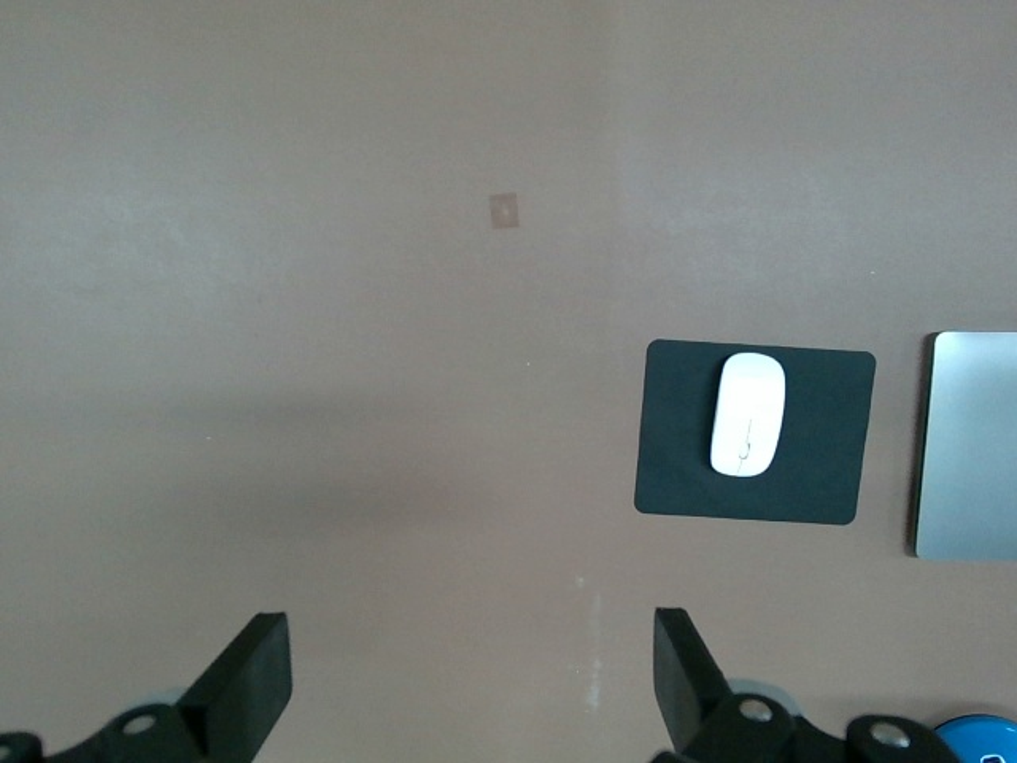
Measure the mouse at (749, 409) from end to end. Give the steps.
Actual size ≈ 11.2 cm
Edge pixels: (740, 475), (758, 353)
Size in pixels = √((758 − 740)² + (475 − 353)²) = 123 px
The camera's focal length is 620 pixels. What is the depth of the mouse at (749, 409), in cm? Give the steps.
Distance from the camera = focal length × actual size / size in pixels = 620 × 11.2 / 123 = 56.5 cm
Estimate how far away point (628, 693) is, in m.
0.599
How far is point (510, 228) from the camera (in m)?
0.542
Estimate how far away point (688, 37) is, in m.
0.516
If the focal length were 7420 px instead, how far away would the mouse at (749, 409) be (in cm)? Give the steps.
Distance from the camera = focal length × actual size / size in pixels = 7420 × 11.2 / 123 = 675.6 cm
